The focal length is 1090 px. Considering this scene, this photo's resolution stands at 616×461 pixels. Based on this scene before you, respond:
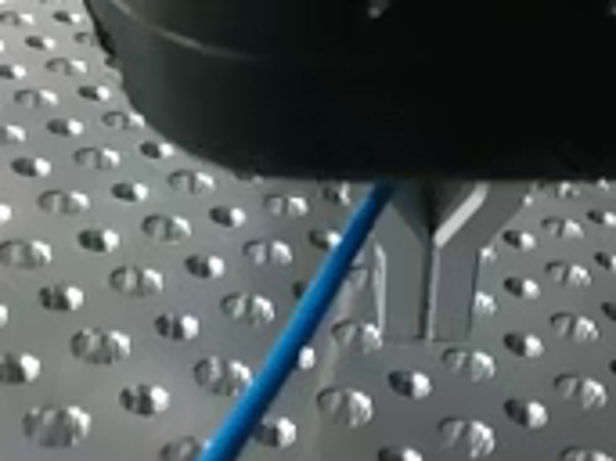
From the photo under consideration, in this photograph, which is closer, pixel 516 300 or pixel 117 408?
pixel 117 408

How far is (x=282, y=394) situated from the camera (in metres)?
0.172

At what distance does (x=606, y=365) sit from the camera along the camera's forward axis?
198 mm

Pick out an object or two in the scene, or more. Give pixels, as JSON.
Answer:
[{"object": "thin blue cable", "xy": [232, 426]}]

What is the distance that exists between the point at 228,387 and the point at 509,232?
0.290ft

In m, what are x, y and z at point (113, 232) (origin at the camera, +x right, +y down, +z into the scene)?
(-0.036, 0.000, 0.204)

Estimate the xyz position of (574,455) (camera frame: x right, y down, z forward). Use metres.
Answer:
(0.043, 0.036, 0.174)

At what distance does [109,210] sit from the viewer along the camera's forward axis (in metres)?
0.211

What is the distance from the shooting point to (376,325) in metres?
0.194

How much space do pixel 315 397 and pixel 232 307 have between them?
0.026 m

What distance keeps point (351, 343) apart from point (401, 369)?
0.41 inches

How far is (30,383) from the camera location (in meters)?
0.164

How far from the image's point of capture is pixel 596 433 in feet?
0.588

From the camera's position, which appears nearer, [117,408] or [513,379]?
[117,408]

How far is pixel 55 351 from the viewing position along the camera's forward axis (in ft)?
0.563

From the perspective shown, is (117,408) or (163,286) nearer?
(117,408)

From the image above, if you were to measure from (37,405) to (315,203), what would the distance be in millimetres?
85

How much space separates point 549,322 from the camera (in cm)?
20.6
